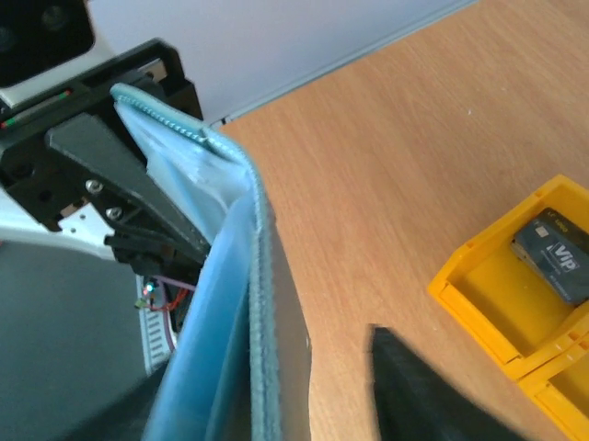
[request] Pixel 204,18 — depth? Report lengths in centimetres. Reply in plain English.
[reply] About 56.3 cm from the camera.
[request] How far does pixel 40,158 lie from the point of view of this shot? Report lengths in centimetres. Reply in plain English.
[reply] 14.9 cm.
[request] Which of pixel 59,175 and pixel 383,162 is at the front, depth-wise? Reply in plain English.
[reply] Pixel 59,175 sits closer.
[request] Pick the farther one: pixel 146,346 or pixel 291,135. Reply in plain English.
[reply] Pixel 291,135, it's more distant.
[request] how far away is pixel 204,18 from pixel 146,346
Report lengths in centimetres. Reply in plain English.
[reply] Around 50.3 cm, point to point.
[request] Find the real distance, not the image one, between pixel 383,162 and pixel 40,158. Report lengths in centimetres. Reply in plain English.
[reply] It comes to 45.1 cm.
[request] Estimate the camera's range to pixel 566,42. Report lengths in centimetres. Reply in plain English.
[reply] 52.4 cm.
